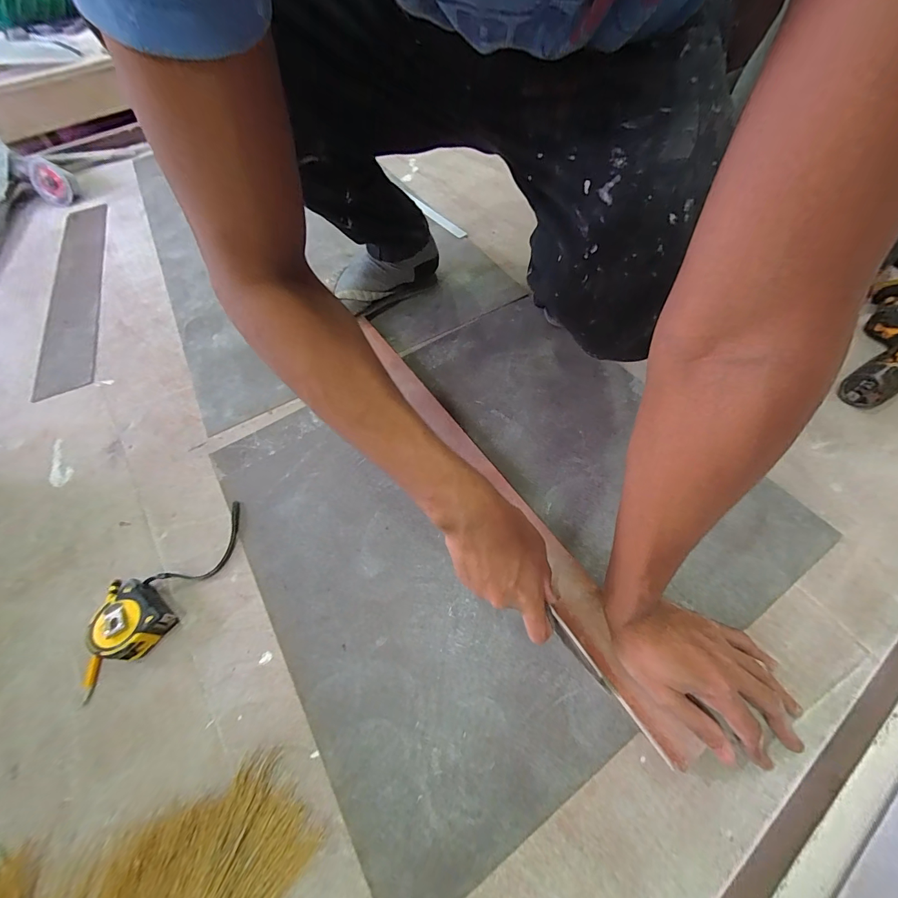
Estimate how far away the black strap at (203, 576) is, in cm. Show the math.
Opposite edges: (146, 584), (240, 502)
True span ~ 15.2 cm
Apparent span = sqrt((240 - 146)**2 + (584 - 502)**2) = 125 px
Focal length ~ 390 px
Distance = focal length * true span / apparent span = 390 * 15.2 / 125 = 47.4 cm
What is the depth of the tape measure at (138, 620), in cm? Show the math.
Opposite edges: (89, 623), (179, 622)
True span ~ 9.7 cm
Apparent span = sqrt((179 - 89)**2 + (623 - 622)**2) = 90 px
Distance = focal length * true span / apparent span = 390 * 9.7 / 90 = 42.0 cm
